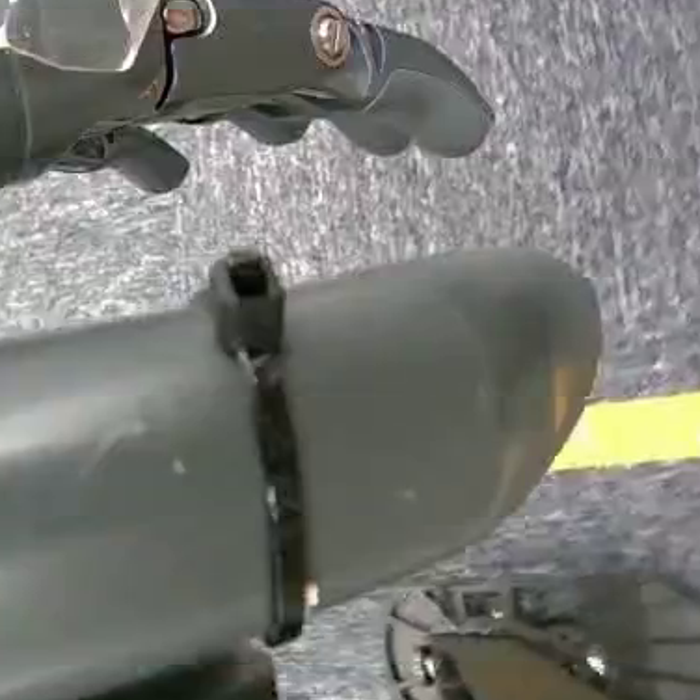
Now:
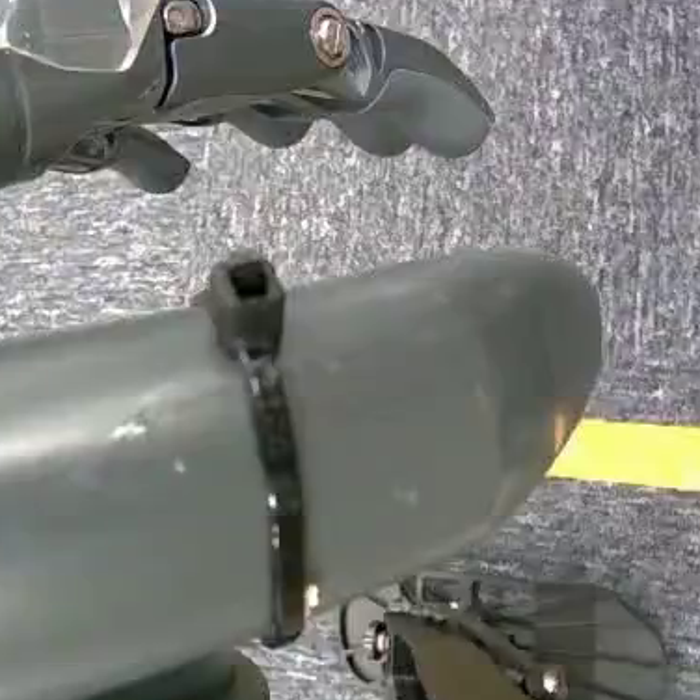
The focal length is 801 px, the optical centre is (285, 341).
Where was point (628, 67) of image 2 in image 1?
[564, 62]
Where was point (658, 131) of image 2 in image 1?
[604, 115]
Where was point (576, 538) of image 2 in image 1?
[607, 526]
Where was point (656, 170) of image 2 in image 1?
[610, 152]
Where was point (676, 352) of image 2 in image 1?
[667, 322]
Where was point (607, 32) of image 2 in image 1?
[538, 33]
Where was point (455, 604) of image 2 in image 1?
[497, 614]
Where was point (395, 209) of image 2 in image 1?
[368, 237]
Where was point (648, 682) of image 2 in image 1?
out of view
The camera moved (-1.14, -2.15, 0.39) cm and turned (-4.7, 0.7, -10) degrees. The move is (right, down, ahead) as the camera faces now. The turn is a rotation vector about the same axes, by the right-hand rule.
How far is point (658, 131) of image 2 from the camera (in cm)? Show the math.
In image 1: (604, 115)
Lens distortion: small
Corrected for the turn = (604, 115) rotated by (4.7, -0.7, 10) degrees = (641, 104)
Parallax in y = 104 - 131 = -27 px
Pixels from centre = 104 - 341 = -237 px
Depth = (focal length × move down - pixels from centre × move ahead) / parallax = (801 × (-2.15) - (-237) × 0.39) / (-27) = (-1722.15 - (-92.43)) / (-27) = -1629.72 / (-27) = 60.4 cm
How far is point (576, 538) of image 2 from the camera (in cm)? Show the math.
In image 1: (607, 526)
Lens distortion: small
Corrected for the turn = (607, 526) rotated by (4.7, -0.7, 10) degrees = (560, 508)
Parallax in y = 508 - 538 = -30 px
Pixels from centre = 508 - 341 = 167 px
Depth = (focal length × move down - pixels from centre × move ahead) / parallax = (801 × (-2.15) - 167 × 0.39) / (-30) = (-1722.15 - 65.13) / (-30) = -1787.28 / (-30) = 59.6 cm
